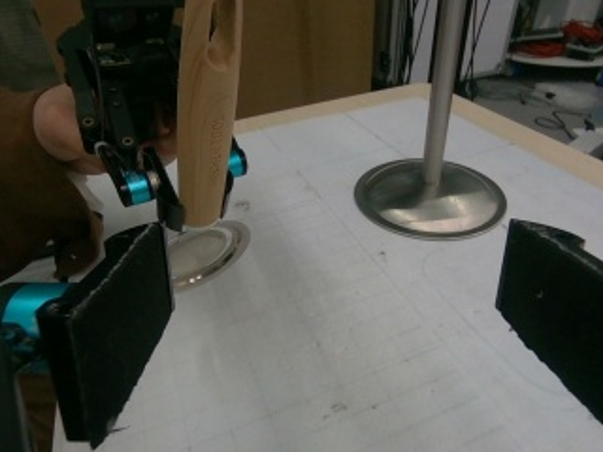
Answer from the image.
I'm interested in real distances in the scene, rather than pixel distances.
How much is the distance from the spot at pixel <575, 420> to the spot at pixel <174, 407>? 23.4 centimeters
For the spot at pixel <174, 407> and the spot at pixel <564, 87>, which is farther from the camera? the spot at pixel <564, 87>
Along the optical axis, what's the offset from the spot at pixel <440, 134> to the spot at pixel <530, 36>? 214.4 centimeters
The spot at pixel <270, 87> — depth? 187.8 centimeters
Estimate the distance between the camera and the spot at pixel <114, 339>. 7.1 centimeters
Find the distance between the spot at pixel <575, 420> and the camera. 23.2 centimeters
